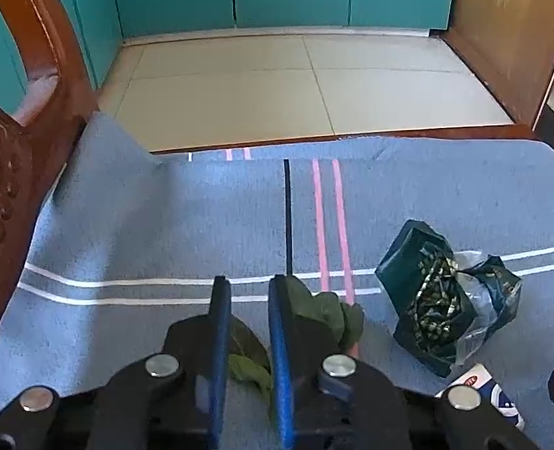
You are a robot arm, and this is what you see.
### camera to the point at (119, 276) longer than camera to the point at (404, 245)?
Yep

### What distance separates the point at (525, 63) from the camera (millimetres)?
982

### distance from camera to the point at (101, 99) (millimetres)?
1121

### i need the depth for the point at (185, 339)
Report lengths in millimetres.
89

